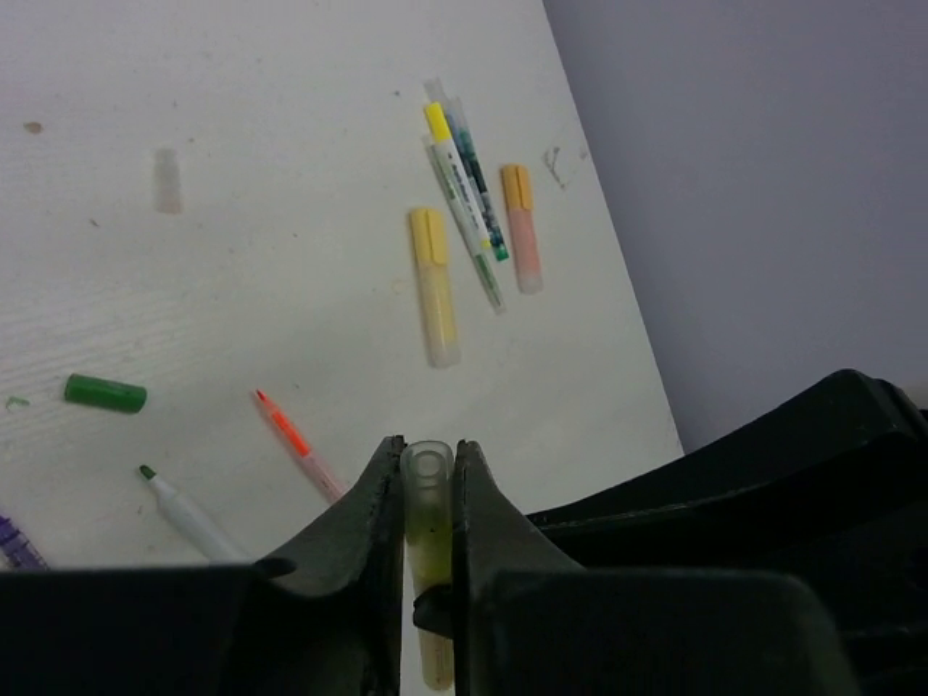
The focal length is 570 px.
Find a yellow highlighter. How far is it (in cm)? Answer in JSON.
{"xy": [427, 224], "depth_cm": 41.4}
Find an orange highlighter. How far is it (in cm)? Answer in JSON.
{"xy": [516, 184], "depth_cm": 50.6}
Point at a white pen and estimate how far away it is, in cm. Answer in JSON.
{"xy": [176, 506], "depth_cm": 26.4}
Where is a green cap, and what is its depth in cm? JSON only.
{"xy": [81, 390], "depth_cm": 24.6}
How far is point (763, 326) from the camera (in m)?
0.644
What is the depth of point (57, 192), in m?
0.257
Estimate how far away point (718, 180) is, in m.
0.626
